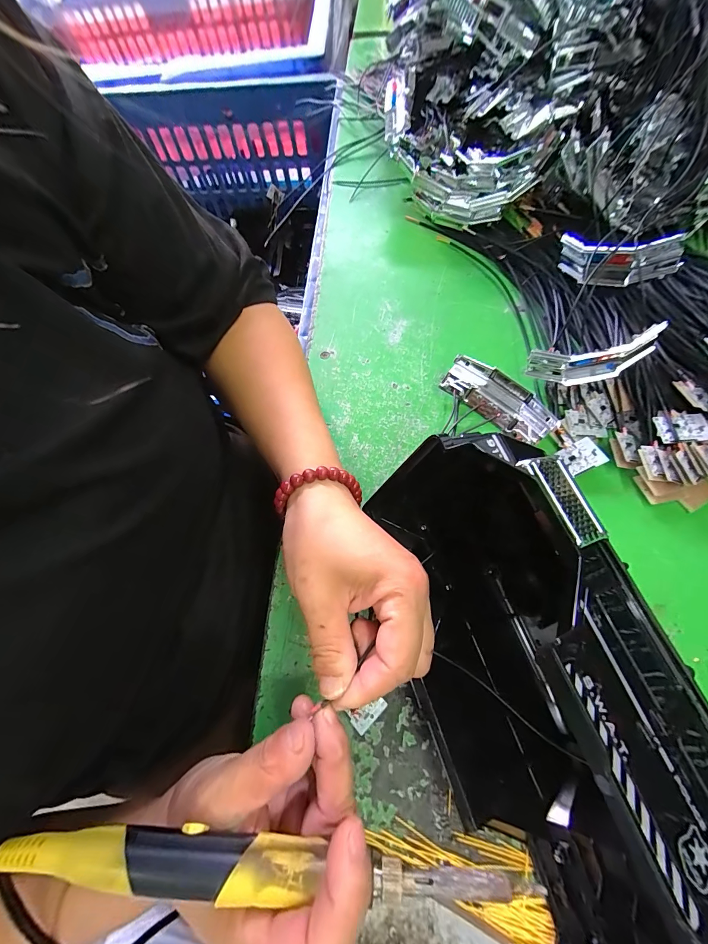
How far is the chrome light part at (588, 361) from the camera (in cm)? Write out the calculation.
Endpoints: (525, 374), (656, 346)
Actual size ≈ 10.9 cm
Size in the image = √((656 − 525)² + (374 − 346)²) = 134 px
Focal length ≈ 350 px
Depth = focal length × actual size / size in the image = 350 × 10.9 / 134 = 28.5 cm
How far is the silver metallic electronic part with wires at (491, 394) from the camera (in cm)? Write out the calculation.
Endpoints: (452, 365), (549, 434)
Actual size ≈ 10.4 cm
Size in the image = √((549 − 452)² + (434 − 365)²) = 119 px
Depth = focal length × actual size / size in the image = 350 × 10.4 / 119 = 30.6 cm
